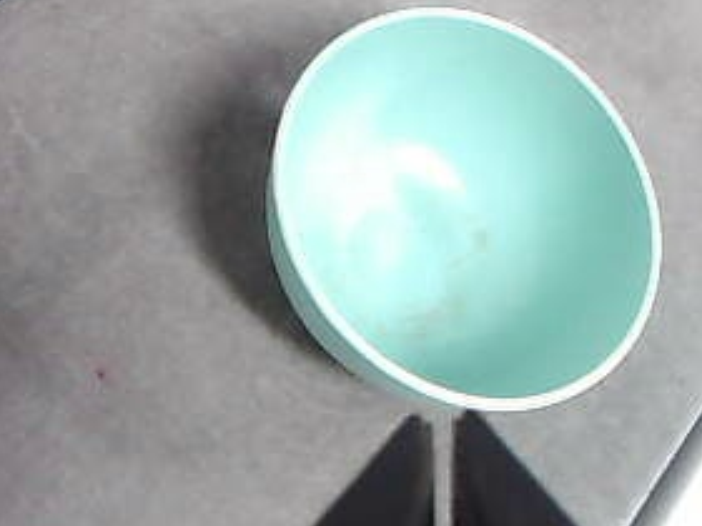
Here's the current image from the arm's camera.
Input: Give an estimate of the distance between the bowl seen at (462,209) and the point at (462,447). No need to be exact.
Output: 26 centimeters.
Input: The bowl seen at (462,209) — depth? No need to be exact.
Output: 37 centimeters.
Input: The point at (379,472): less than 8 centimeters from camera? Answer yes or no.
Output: No.
